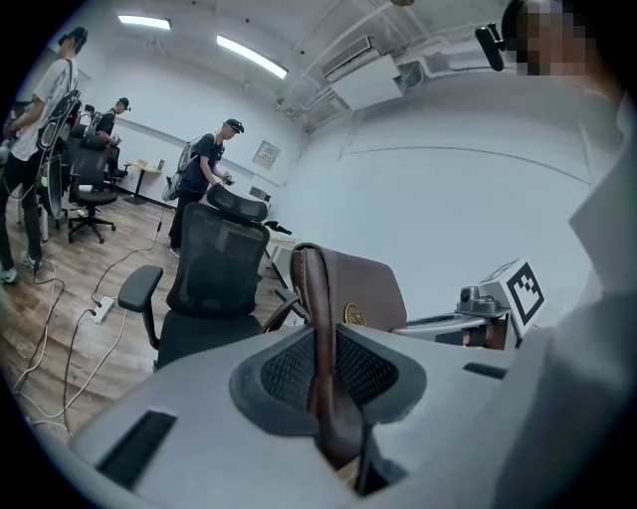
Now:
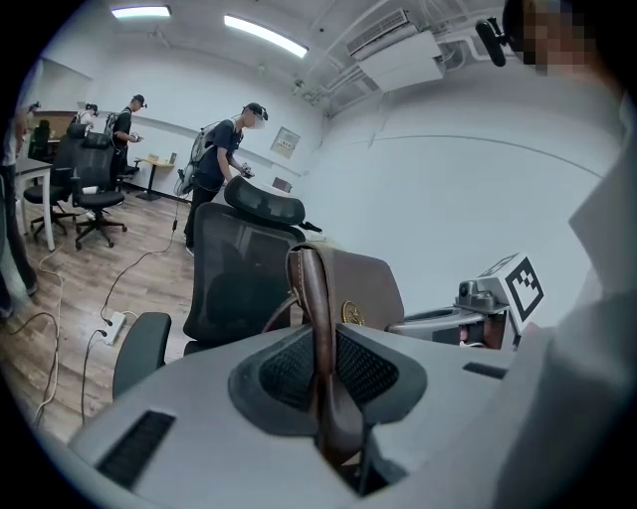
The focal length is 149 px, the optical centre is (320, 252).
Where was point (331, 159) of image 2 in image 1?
[307, 171]
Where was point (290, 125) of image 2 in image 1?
[271, 139]
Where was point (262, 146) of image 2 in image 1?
[244, 158]
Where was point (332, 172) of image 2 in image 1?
[307, 183]
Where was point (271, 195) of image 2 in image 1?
[243, 198]
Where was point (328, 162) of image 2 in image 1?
[304, 174]
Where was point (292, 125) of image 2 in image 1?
[273, 139]
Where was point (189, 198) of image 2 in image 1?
[174, 204]
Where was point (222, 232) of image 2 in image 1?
[204, 225]
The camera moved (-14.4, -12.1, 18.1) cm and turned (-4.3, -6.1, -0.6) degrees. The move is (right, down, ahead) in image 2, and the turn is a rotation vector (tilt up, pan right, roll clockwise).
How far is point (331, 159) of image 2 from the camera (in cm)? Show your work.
Same point in image 1: (307, 171)
Lens distortion: too large to triangulate
Depth by eye: about 229.1 cm
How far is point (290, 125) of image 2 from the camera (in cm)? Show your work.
Same point in image 1: (271, 139)
Lens distortion: too large to triangulate
Depth by eye: about 249.8 cm
